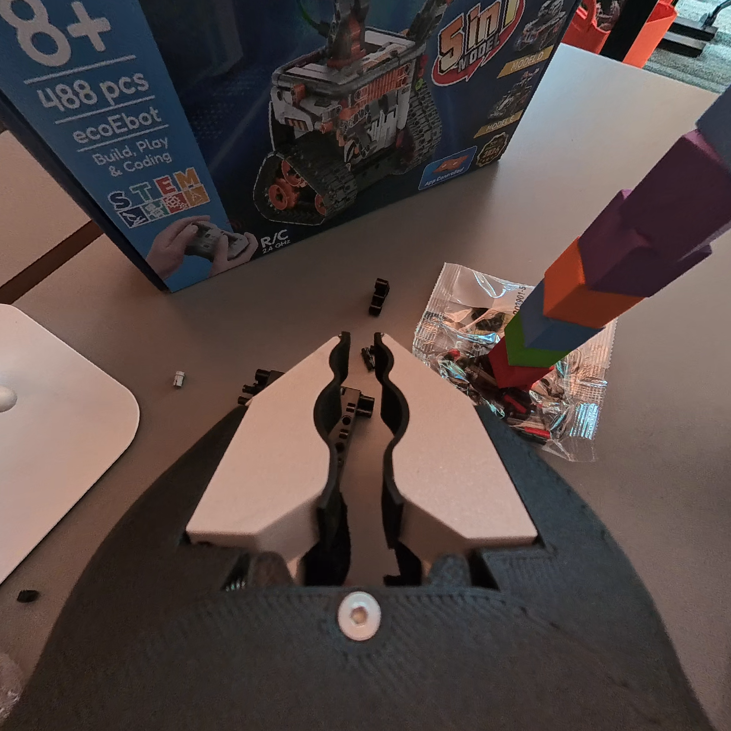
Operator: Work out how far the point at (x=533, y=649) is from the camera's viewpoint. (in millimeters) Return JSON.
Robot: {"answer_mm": 45}
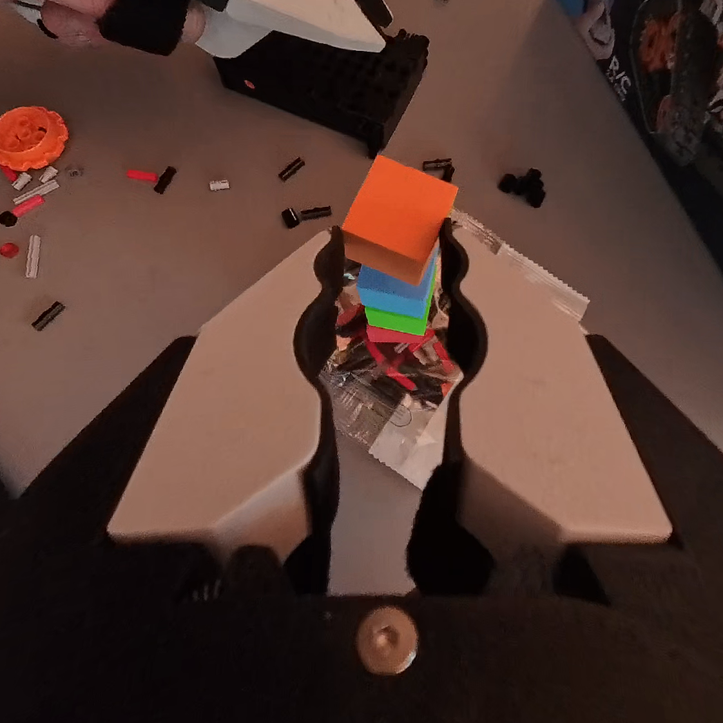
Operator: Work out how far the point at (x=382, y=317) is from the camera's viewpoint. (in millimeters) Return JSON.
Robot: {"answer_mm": 206}
